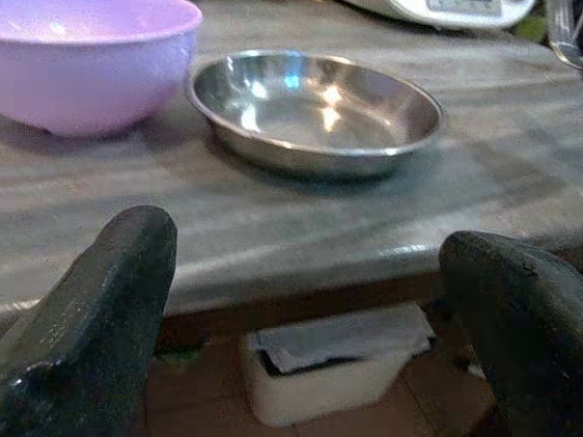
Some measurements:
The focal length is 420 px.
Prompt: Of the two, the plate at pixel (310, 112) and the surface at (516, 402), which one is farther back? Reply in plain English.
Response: the plate at pixel (310, 112)

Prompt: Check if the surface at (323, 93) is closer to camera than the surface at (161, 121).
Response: nope

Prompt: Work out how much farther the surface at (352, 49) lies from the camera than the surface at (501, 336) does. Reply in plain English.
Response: 0.375 m more distance.

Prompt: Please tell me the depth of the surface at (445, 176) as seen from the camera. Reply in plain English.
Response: I'd say 0.251 m.

